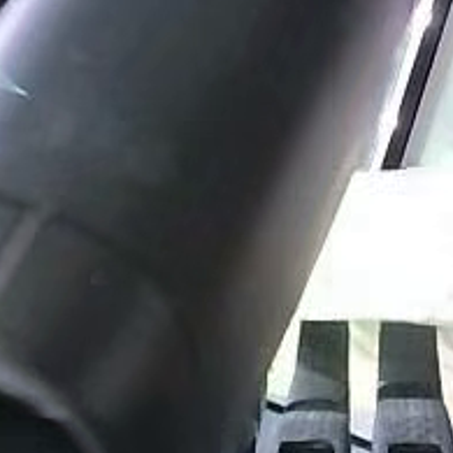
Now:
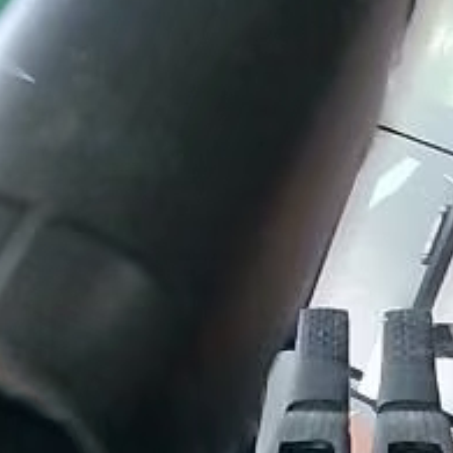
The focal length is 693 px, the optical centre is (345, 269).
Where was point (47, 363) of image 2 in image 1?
on the gripper
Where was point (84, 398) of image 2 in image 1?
on the gripper
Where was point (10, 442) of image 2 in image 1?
on the gripper
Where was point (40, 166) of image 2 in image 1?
on the gripper
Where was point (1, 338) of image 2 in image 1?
on the gripper
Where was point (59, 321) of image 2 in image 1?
on the gripper
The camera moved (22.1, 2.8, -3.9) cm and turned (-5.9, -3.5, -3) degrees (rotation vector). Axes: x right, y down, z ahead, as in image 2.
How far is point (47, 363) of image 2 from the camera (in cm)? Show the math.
Match in image 1: it moves with the camera, so can't triangulate
Depth: about 5.0 cm
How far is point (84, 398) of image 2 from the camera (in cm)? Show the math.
Match in image 1: it moves with the camera, so can't triangulate
Depth: about 5.1 cm
